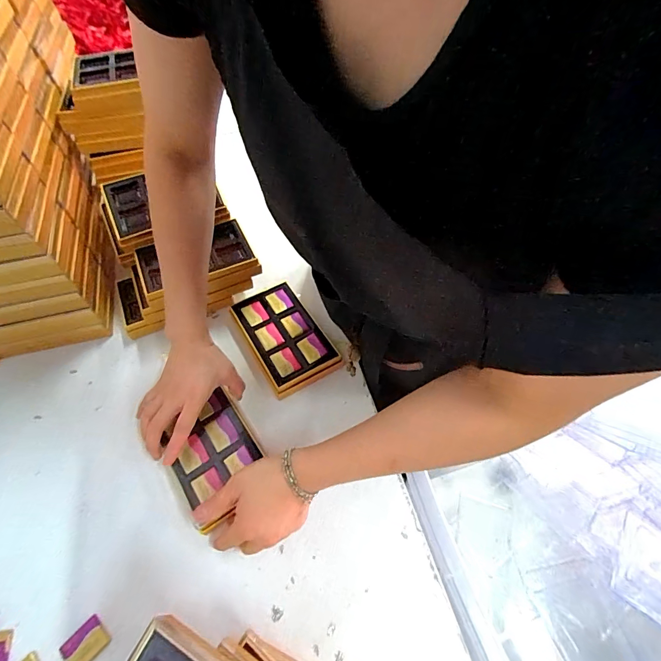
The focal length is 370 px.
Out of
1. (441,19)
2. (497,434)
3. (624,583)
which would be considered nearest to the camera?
(441,19)

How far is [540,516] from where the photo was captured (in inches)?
32.05

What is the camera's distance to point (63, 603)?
370 millimetres

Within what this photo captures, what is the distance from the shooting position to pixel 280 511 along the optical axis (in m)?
0.35

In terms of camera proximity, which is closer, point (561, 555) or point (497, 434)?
point (497, 434)

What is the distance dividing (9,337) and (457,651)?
68.5cm

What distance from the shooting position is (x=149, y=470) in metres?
0.45

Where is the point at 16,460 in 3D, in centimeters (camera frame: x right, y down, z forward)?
(-41.7, 17.3, 45.4)

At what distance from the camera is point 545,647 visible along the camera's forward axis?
68.5 cm

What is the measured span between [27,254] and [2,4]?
346 millimetres

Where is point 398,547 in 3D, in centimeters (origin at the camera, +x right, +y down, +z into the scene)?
(7.5, 24.7, 42.2)

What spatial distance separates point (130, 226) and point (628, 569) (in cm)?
110.0

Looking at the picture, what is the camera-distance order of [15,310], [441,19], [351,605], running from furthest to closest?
1. [15,310]
2. [351,605]
3. [441,19]

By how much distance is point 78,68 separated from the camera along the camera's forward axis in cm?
52.3

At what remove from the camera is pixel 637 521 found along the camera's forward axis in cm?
79.5

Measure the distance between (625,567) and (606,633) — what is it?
0.12 meters

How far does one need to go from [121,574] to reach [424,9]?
20.76 inches

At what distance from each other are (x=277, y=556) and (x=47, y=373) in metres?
0.43

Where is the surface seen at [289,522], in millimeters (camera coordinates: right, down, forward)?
(-43, 192, 361)

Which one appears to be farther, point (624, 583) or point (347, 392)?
point (624, 583)

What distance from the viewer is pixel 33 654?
343 millimetres

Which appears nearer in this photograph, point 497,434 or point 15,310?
point 497,434

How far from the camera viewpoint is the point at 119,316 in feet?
1.95
